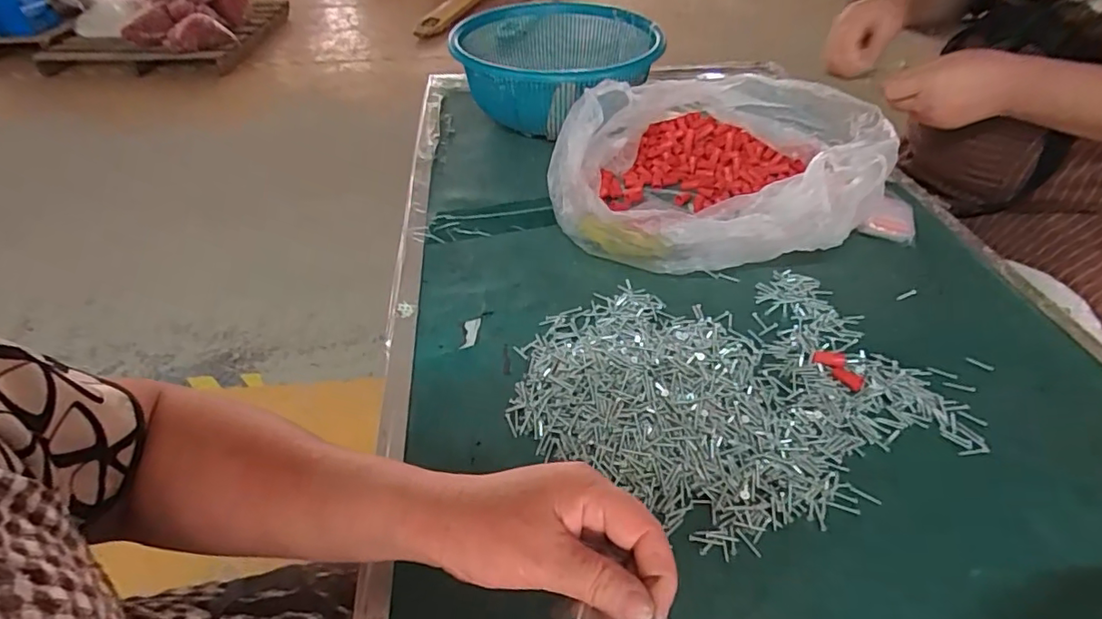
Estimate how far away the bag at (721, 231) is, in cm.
61.6
